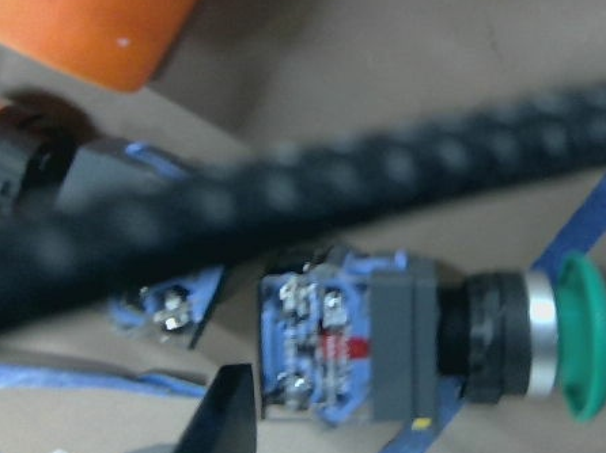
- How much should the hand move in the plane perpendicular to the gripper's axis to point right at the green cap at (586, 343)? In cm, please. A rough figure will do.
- 3 centimeters right, then 1 centimeter up
